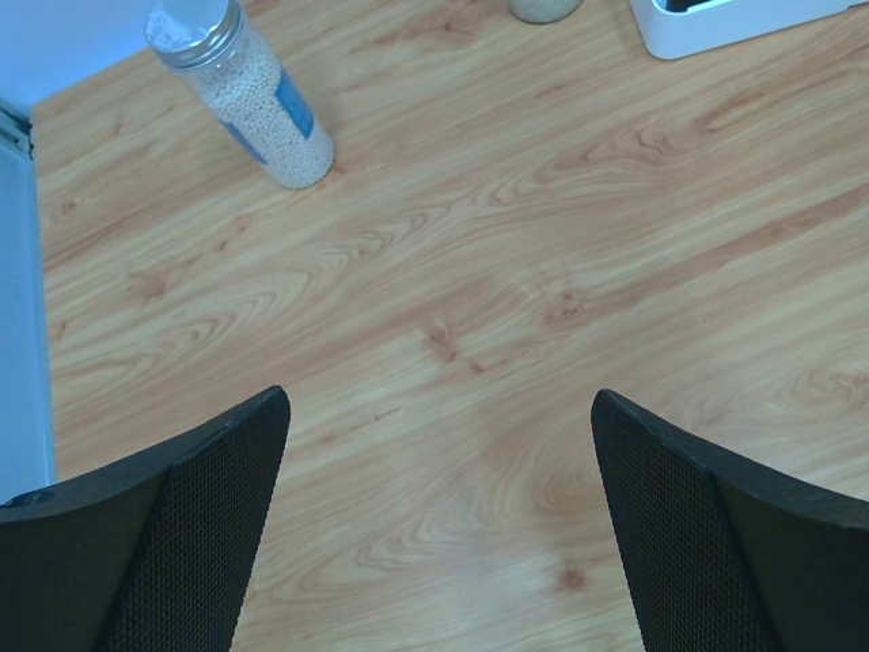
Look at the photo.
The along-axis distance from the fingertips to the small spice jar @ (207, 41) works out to 24 cm.
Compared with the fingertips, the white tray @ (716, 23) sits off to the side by 19 cm to the right.
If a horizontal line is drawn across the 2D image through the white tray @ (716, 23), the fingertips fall below it.
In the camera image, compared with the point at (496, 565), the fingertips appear higher.
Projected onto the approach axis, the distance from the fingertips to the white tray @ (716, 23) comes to 32 cm.
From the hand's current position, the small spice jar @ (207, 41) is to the left.
